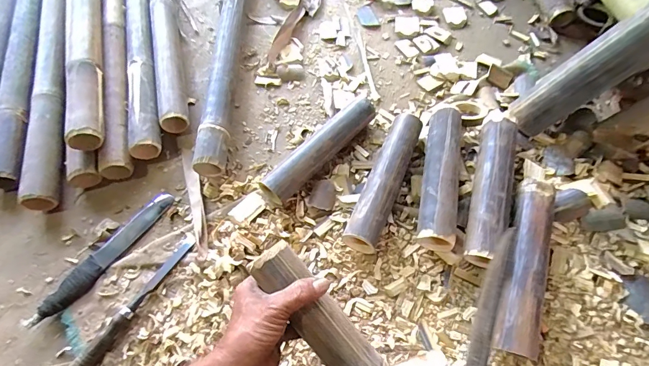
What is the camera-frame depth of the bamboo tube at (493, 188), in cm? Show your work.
Edges: (502, 112), (480, 266)
Real size across the view: about 26.3 cm
Size in the image = sqrt((502 - 480)^2 + (266 - 112)^2) = 156 px
Focal length: about 360 px
Depth = focal length * real size / size in the image = 360 * 26.3 / 156 = 60.7 cm
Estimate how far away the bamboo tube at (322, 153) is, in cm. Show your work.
Edges: (266, 198), (371, 102)
Real size across the view: about 26.2 cm
Size in the image = sqrt((371 - 266)^2 + (198 - 102)^2) = 142 px
Depth = focal length * real size / size in the image = 360 * 26.2 / 142 = 66.4 cm
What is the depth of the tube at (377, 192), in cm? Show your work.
Edges: (411, 114), (355, 249)
Real size across the view: about 25.5 cm
Size in the image = sqrt((411 - 355)^2 + (249 - 114)^2) = 146 px
Depth = focal length * real size / size in the image = 360 * 25.5 / 146 = 62.9 cm
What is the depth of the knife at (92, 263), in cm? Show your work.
Edges: (32, 326), (166, 193)
Real size across the view: about 31.7 cm
Size in the image = sqrt((166 - 32)^2 + (326 - 193)^2) = 189 px
Depth = focal length * real size / size in the image = 360 * 31.7 / 189 = 60.4 cm
